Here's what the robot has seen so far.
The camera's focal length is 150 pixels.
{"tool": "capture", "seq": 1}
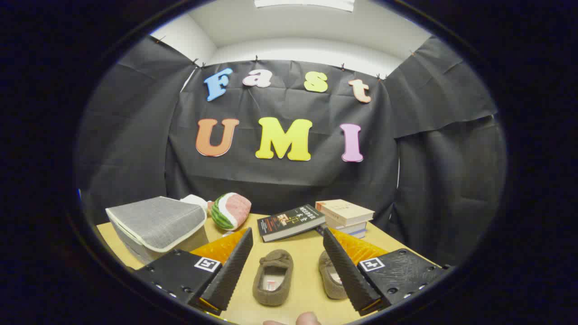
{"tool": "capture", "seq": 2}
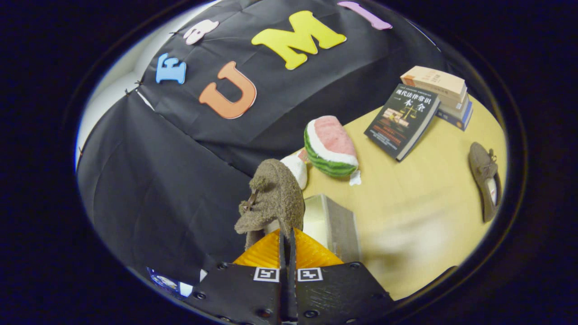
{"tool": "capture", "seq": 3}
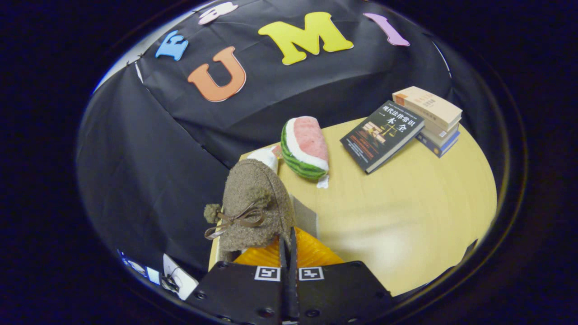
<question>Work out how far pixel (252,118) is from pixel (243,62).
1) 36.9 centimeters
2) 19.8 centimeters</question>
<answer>1) 36.9 centimeters</answer>
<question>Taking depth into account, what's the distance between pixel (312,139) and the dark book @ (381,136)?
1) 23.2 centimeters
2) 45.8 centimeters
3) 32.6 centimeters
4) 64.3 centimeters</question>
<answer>1) 23.2 centimeters</answer>
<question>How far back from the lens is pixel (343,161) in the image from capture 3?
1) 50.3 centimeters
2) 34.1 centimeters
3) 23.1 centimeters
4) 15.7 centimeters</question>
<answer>1) 50.3 centimeters</answer>
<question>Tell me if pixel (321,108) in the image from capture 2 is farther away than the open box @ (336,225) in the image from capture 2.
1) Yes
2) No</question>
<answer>1) Yes</answer>
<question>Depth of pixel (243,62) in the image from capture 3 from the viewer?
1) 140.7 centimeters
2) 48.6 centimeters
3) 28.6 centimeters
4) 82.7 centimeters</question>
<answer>2) 48.6 centimeters</answer>
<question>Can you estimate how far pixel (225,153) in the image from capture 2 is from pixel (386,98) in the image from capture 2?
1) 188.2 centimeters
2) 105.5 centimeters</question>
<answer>2) 105.5 centimeters</answer>
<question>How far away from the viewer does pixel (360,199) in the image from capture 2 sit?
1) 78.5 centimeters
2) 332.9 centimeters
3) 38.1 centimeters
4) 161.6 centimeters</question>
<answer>3) 38.1 centimeters</answer>
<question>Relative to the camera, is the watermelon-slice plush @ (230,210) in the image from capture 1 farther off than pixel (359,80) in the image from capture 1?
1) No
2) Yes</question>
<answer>1) No</answer>
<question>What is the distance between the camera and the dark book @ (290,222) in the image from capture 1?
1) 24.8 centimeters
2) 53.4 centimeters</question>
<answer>2) 53.4 centimeters</answer>
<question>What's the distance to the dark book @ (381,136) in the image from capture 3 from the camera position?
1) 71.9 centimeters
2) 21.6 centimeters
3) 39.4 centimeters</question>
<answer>3) 39.4 centimeters</answer>
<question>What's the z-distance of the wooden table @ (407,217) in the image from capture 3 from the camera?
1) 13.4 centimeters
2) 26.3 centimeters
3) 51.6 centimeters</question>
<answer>2) 26.3 centimeters</answer>
